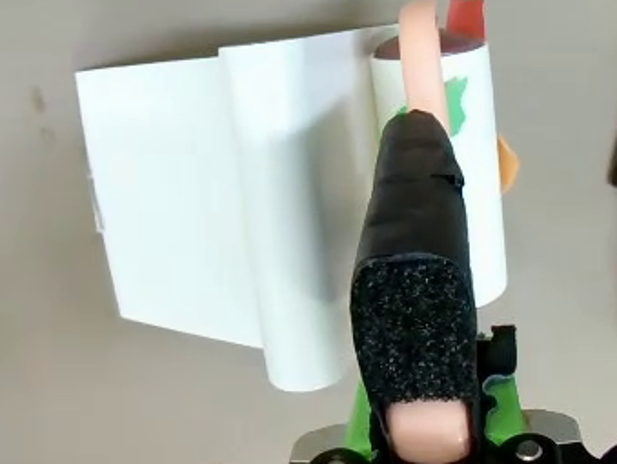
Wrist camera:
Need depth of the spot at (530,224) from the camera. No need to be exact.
0.31 m
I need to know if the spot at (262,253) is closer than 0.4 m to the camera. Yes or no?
Yes
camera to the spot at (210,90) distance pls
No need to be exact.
0.20 m
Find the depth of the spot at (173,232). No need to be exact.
0.23 m
